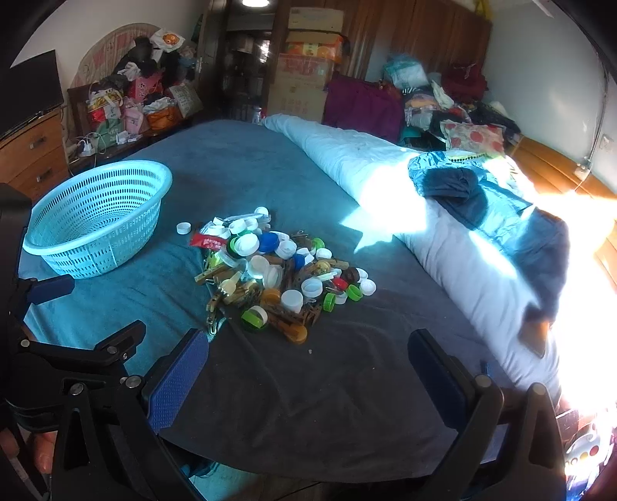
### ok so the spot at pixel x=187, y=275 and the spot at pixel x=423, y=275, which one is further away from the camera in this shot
The spot at pixel x=423, y=275

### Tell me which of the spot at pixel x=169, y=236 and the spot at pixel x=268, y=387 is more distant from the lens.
The spot at pixel x=169, y=236

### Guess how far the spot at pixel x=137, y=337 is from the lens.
Approximately 12.7 cm

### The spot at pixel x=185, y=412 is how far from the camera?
Approximately 20.6 cm

